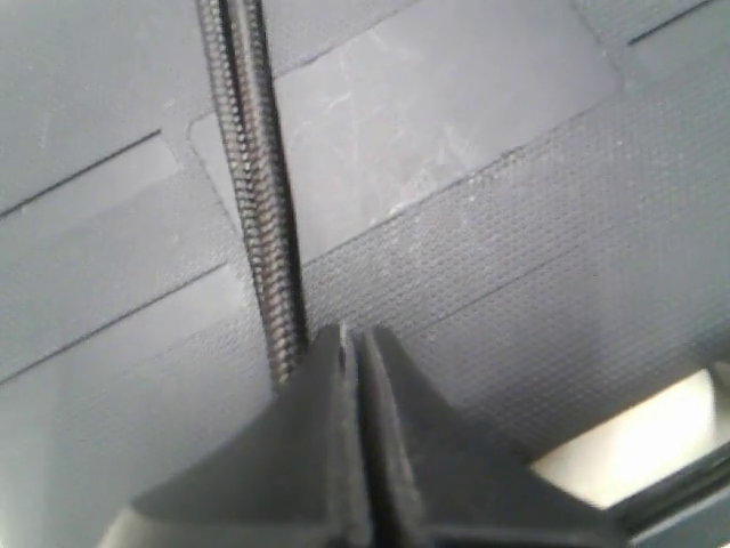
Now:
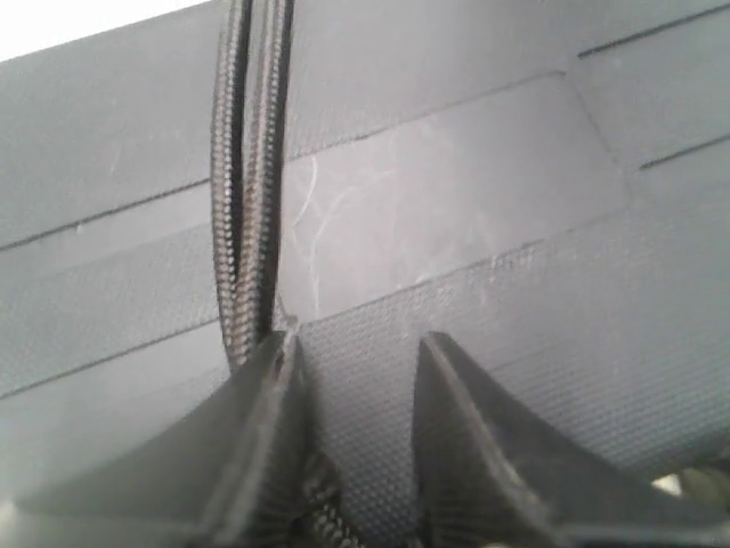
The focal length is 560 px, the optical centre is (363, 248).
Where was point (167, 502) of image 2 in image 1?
on the gripper
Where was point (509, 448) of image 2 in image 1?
on the gripper
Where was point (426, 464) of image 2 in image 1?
on the gripper
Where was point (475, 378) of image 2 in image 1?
on the gripper
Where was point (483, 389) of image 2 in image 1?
on the gripper
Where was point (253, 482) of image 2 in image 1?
on the gripper
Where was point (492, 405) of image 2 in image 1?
on the gripper
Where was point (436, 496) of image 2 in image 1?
on the gripper
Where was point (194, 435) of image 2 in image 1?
on the gripper
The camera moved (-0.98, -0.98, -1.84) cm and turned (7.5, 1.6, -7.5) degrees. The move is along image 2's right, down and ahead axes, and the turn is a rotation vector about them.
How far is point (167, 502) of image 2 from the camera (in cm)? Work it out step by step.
Same point in image 1: it moves with the camera, so can't triangulate
Estimated depth ≈ 5.5 cm
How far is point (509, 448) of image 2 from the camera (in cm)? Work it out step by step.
Same point in image 1: it moves with the camera, so can't triangulate
Estimated depth ≈ 7.2 cm
